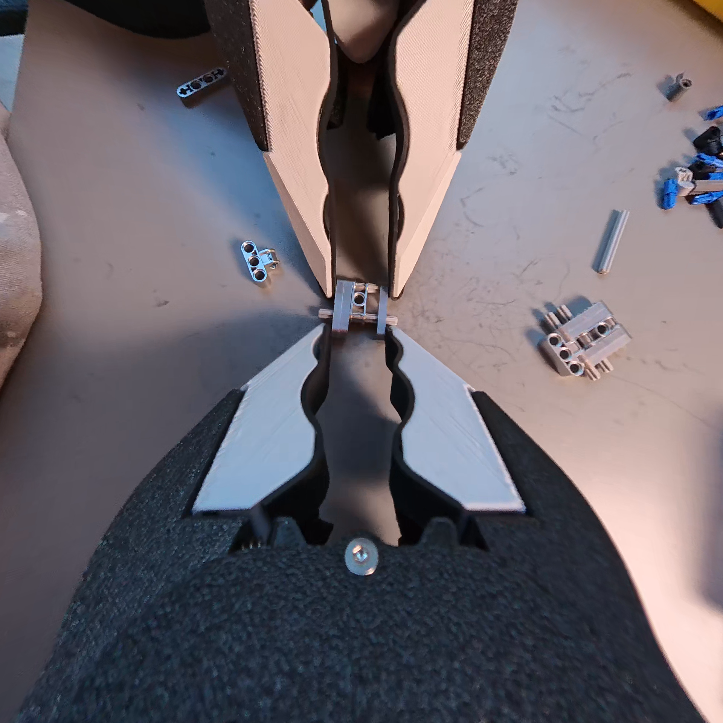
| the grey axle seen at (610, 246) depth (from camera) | 16 centimetres |
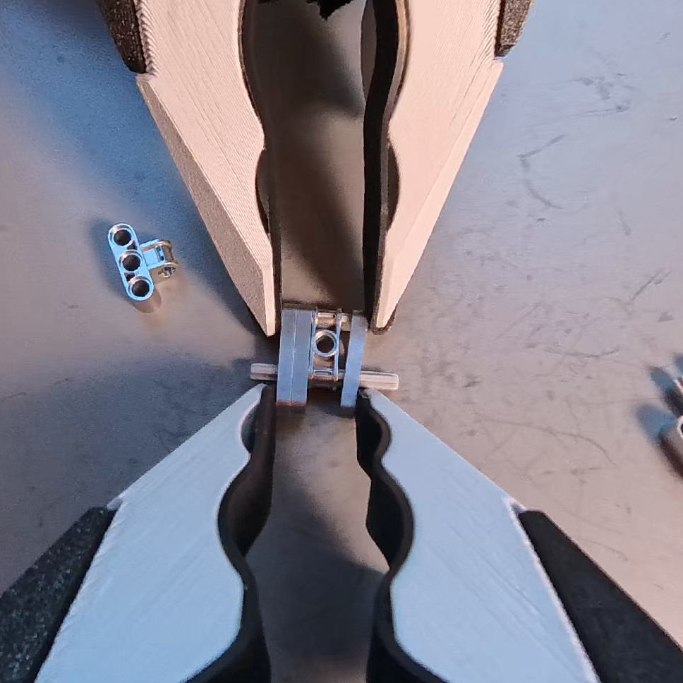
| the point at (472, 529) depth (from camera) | 9 centimetres |
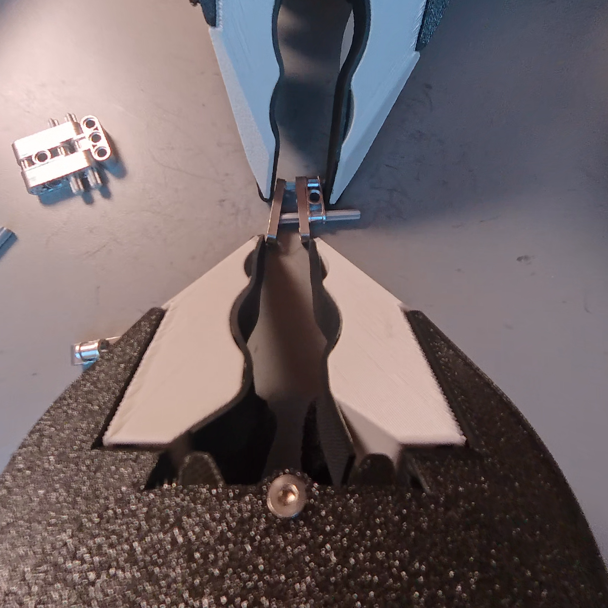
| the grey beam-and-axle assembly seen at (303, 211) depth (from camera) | 15 centimetres |
